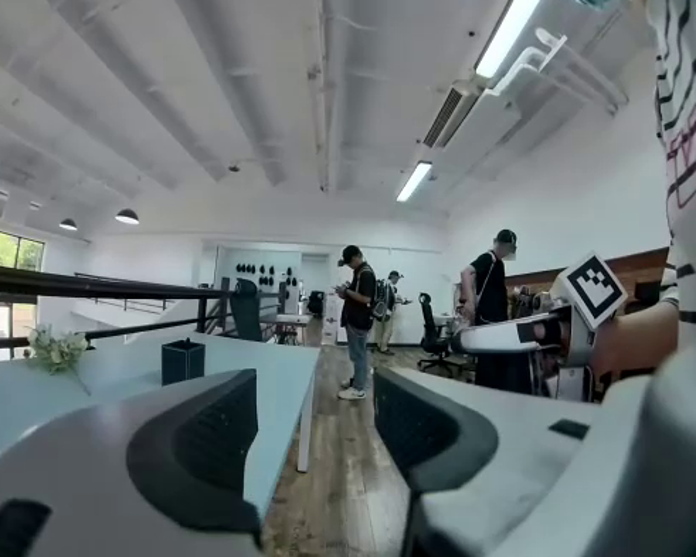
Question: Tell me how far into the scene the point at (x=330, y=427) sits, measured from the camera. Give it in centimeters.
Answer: 161.4

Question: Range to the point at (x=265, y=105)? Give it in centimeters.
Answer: 248.2

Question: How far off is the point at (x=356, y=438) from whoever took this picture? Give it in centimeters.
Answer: 148.7

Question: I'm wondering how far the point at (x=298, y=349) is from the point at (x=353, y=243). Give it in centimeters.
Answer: 398.3

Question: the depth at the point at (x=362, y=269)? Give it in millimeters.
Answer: 2273

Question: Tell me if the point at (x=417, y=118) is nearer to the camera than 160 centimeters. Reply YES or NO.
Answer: NO.

